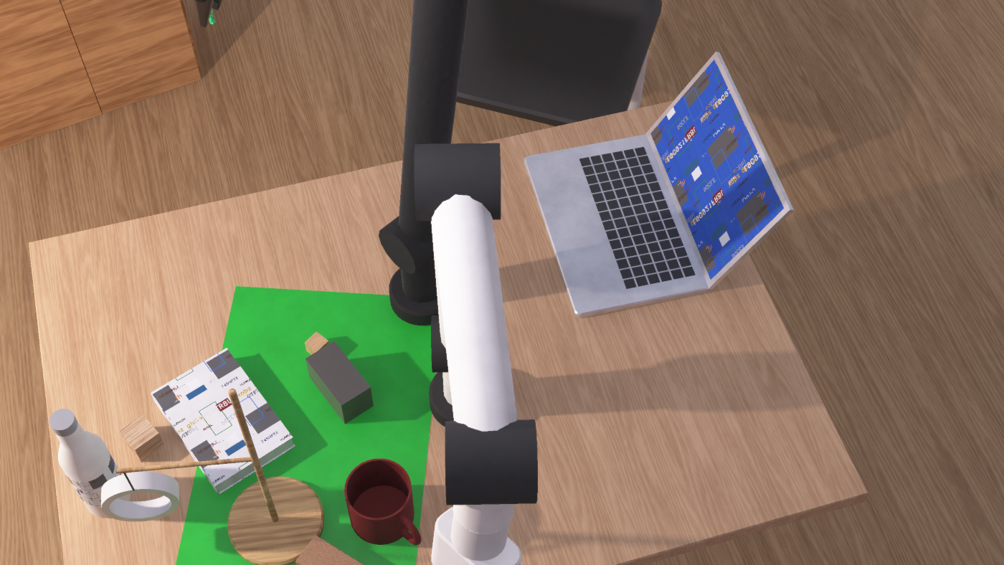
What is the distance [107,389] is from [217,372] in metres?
0.17

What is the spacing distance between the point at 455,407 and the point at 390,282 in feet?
2.47

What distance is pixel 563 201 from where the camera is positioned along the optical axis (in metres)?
2.01

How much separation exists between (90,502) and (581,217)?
0.85 metres

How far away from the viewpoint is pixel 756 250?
2.88 metres

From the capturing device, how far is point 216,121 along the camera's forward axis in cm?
307.0

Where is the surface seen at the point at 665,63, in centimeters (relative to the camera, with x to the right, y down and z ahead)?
(41.6, -55.9, 319.9)

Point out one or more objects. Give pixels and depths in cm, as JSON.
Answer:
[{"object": "bottle", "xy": [84, 459], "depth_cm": 158.4}, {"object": "laptop", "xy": [660, 201], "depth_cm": 200.9}]

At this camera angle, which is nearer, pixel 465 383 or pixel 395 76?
pixel 465 383

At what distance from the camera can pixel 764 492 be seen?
1.74 metres

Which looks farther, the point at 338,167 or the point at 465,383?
the point at 338,167

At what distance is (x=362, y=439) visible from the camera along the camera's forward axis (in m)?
1.78

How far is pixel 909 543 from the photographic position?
2.48 metres

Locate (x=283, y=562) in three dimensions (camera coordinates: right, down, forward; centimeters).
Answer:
(-29.0, 37.1, 166.3)

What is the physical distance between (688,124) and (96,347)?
97.4cm

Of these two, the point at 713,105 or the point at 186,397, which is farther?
the point at 713,105

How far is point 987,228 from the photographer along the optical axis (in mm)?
2919

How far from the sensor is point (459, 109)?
3.10 m
